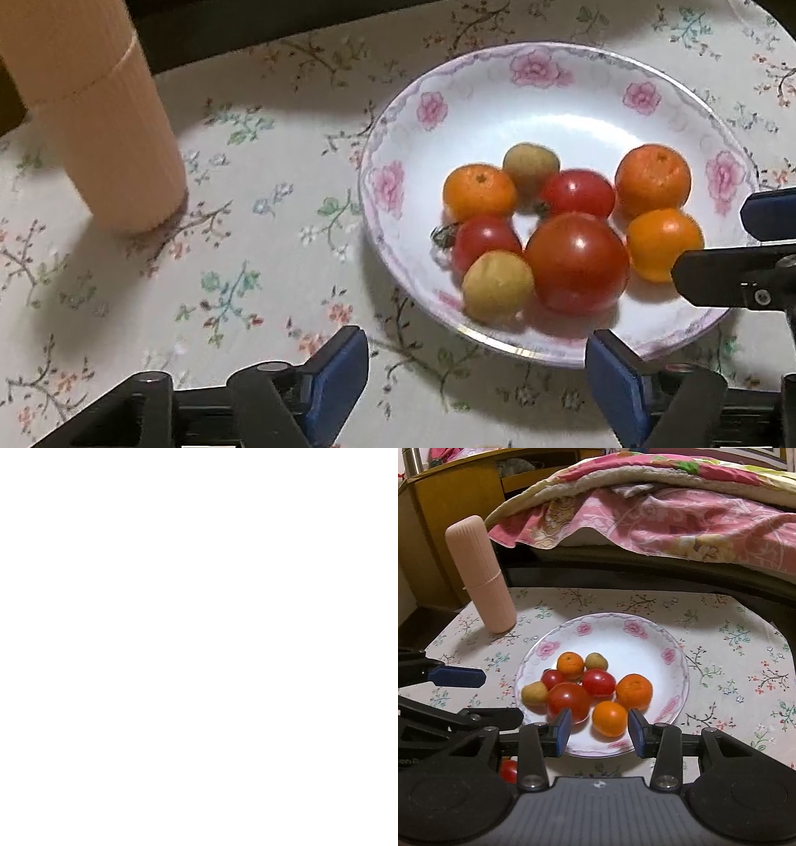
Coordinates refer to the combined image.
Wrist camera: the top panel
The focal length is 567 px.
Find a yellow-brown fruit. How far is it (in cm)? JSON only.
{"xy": [497, 286], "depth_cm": 19.6}
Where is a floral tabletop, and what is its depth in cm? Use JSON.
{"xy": [126, 305], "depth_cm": 22.3}
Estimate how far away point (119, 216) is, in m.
0.228
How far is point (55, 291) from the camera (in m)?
0.221
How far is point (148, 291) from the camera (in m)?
0.229
